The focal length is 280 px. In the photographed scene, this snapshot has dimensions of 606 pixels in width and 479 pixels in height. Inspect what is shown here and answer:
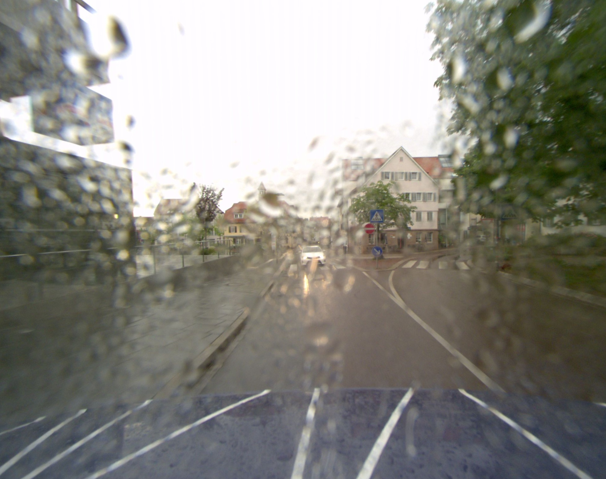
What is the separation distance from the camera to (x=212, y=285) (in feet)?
36.9

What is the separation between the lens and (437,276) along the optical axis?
40.0ft

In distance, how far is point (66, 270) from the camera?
378 inches

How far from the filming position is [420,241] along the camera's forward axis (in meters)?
36.5

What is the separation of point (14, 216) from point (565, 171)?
53.6 feet

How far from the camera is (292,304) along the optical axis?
806 centimetres

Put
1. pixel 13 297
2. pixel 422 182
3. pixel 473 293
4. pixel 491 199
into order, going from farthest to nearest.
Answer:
pixel 422 182
pixel 491 199
pixel 473 293
pixel 13 297

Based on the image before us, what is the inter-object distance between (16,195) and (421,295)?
11939 millimetres

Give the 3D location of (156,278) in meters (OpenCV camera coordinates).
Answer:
(-4.52, 1.23, 9.01)

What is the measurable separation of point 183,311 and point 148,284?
2275mm

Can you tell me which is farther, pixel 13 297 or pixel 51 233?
pixel 51 233

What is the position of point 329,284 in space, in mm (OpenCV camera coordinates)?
(1123, 1811, 11222)

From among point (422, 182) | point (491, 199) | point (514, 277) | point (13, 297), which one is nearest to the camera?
point (13, 297)

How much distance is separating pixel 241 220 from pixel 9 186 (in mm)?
62828

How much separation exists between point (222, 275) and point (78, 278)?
514 cm

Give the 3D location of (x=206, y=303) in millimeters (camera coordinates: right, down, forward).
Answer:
(-2615, 1751, 7836)

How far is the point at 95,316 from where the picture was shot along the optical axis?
6.34 meters

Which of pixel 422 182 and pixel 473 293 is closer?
pixel 473 293

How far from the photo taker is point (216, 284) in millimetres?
11426

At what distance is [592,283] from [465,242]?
140ft

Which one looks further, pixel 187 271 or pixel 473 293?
pixel 187 271

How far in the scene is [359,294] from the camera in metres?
8.81

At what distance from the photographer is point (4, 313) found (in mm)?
5339
